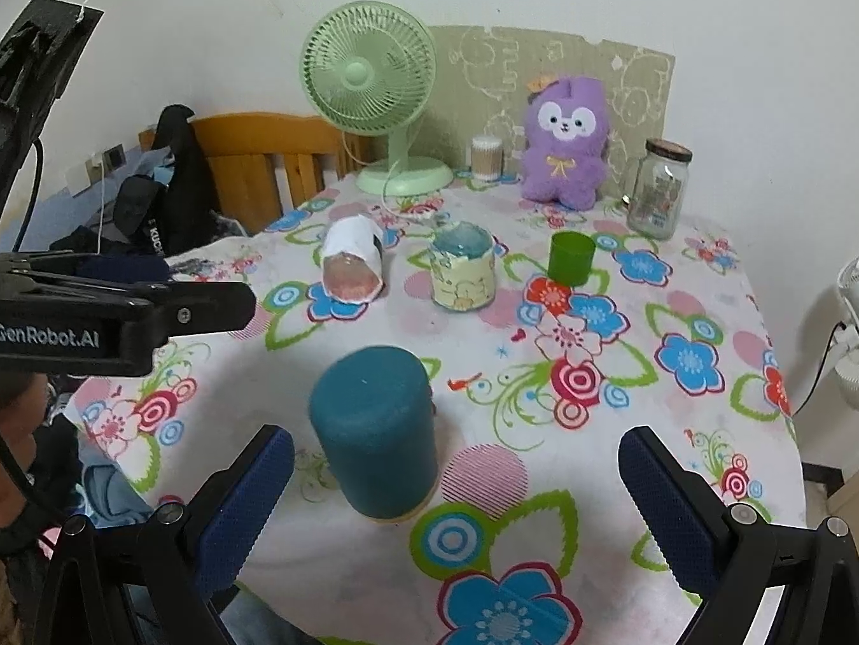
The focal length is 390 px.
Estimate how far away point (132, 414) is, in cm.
27.0
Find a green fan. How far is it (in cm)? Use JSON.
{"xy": [368, 65], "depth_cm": 44.9}
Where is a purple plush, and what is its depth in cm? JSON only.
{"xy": [565, 120], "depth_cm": 53.3}
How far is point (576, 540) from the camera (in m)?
0.214
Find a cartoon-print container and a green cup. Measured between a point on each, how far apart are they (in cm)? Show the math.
Cartoon-print container: at (463, 276), depth ≈ 35.5 cm
Green cup: at (572, 249), depth ≈ 43.3 cm
Difference in the image plane ≈ 13.4 cm
Depth difference = 43.3 − 35.5 = 7.8 cm
Straight-line distance = √(difference in the image plane² + depth difference²) = √(13.4² + 7.8²) = 15.5 cm
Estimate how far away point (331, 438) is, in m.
0.164
